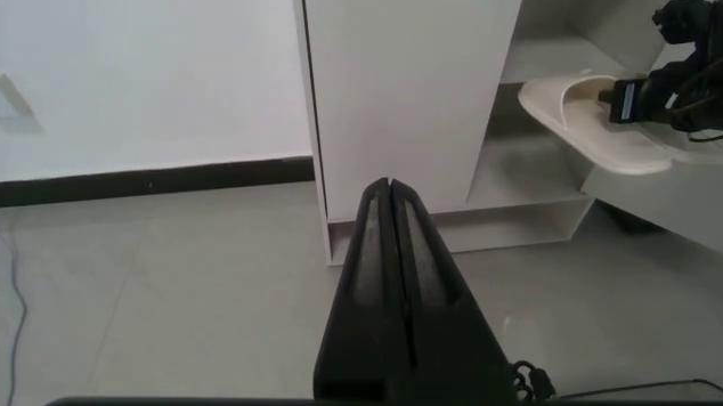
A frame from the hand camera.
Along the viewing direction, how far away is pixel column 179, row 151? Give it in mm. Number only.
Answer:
781
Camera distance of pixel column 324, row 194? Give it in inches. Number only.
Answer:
22.6
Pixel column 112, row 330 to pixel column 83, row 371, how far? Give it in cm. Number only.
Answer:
7.1
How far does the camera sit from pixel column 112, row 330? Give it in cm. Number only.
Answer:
64.3
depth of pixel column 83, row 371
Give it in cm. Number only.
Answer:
60.1
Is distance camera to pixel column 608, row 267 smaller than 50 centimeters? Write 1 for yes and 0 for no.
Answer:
0
